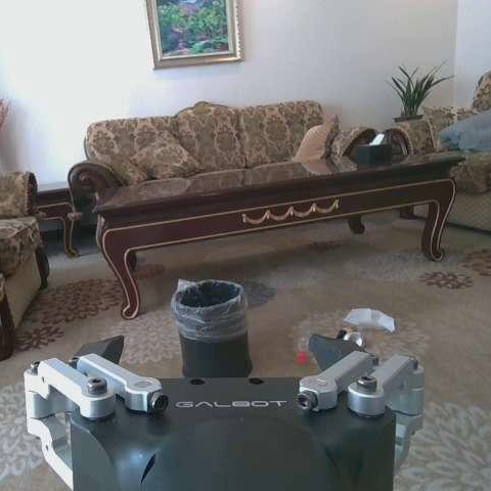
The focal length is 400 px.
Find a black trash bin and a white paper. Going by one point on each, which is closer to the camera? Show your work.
Black trash bin: at (219, 347), depth ≈ 117.8 cm
White paper: at (362, 317), depth ≈ 147.0 cm
Compare the depths: 117.8 < 147.0
Closer to the camera: black trash bin
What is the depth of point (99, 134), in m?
3.25
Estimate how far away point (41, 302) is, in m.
2.12
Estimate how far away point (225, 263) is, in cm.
240.3
